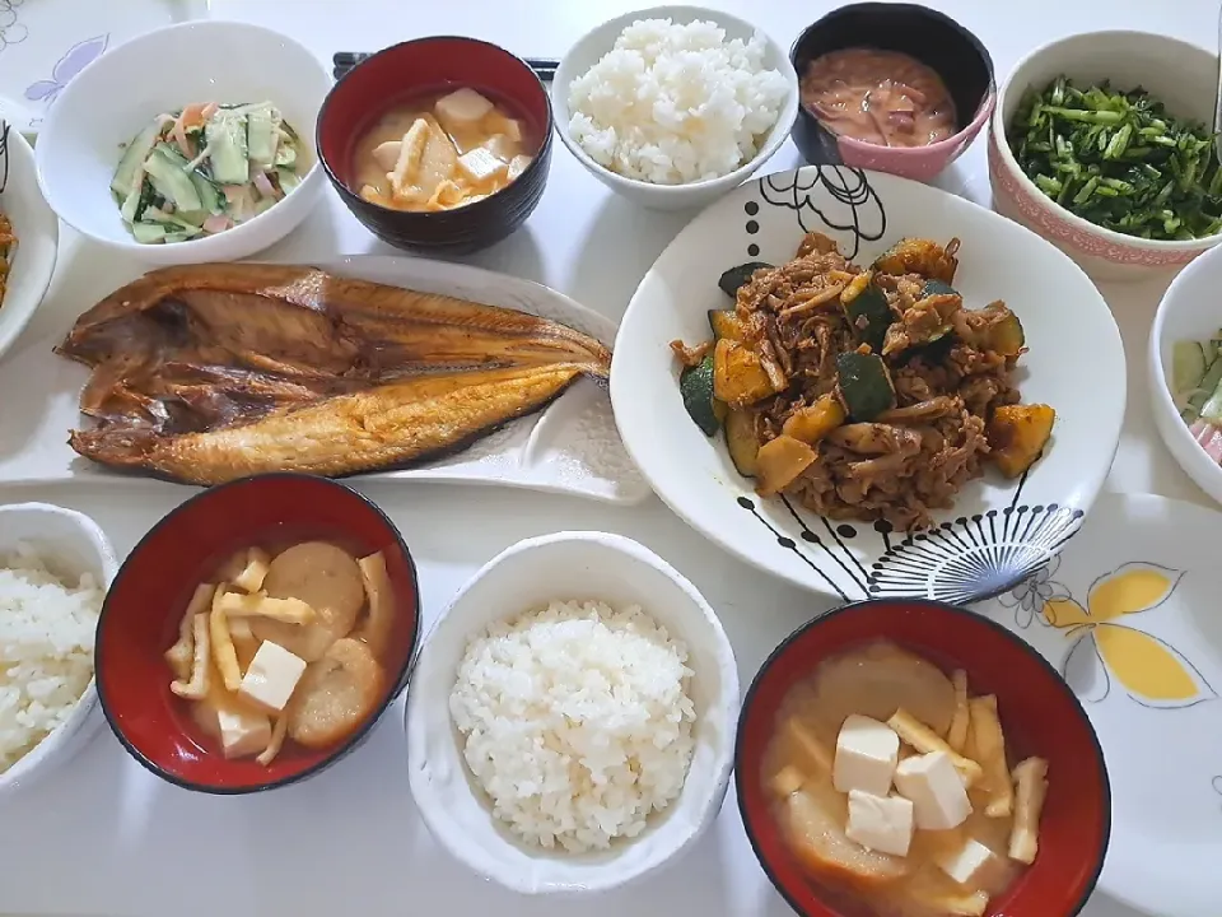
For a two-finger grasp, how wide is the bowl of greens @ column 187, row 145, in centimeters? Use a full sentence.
The span of the bowl of greens @ column 187, row 145 from edge to edge is 14.7 cm.
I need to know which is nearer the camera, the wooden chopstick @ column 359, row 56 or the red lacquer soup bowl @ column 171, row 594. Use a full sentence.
Depth-wise, of the wooden chopstick @ column 359, row 56 and the red lacquer soup bowl @ column 171, row 594, the nearer is the red lacquer soup bowl.
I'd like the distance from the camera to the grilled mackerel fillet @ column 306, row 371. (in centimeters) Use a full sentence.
The camera depth at the grilled mackerel fillet @ column 306, row 371 is 61.3 cm.
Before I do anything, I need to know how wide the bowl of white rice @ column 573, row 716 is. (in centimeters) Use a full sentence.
The real width of the bowl of white rice @ column 573, row 716 is roughly 12.2 cm.
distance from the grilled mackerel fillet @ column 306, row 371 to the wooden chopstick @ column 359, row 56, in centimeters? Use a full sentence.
Taking depth into account, the grilled mackerel fillet @ column 306, row 371 and the wooden chopstick @ column 359, row 56 are 18.3 cm apart.
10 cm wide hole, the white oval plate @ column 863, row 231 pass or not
no
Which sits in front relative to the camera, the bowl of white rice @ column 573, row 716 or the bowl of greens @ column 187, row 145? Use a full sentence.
Of the two, the bowl of white rice @ column 573, row 716 and the bowl of greens @ column 187, row 145, the one nearest the camera is the bowl of white rice.
